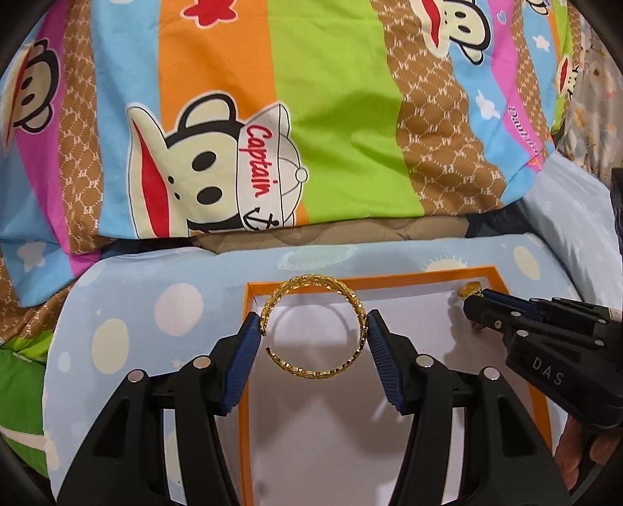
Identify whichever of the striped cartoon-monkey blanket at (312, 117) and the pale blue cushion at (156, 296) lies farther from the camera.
striped cartoon-monkey blanket

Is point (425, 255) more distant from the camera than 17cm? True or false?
true

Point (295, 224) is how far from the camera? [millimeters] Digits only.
258

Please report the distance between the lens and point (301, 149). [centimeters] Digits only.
25.8

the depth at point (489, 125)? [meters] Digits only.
0.275

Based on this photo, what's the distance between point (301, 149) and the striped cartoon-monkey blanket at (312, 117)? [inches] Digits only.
1.6

